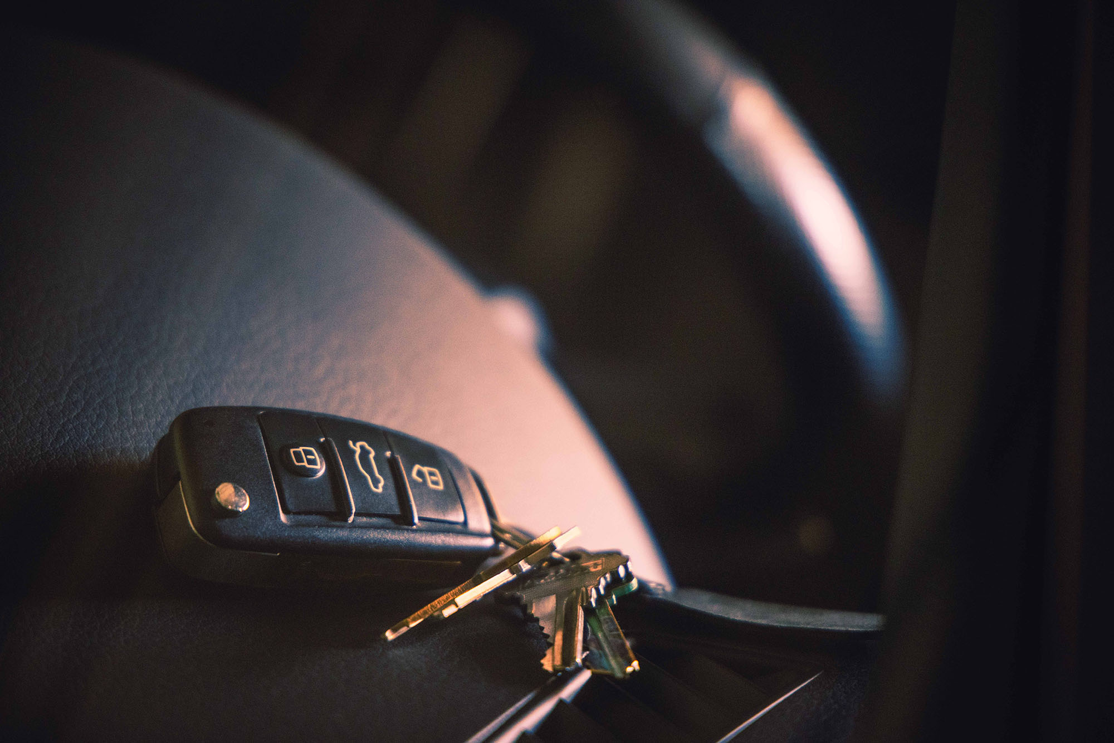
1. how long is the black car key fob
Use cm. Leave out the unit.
7.0
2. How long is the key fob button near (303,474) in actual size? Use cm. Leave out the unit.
2.4
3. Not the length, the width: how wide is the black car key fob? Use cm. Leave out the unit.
3.4
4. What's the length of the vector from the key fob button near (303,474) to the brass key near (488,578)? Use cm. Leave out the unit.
4.4
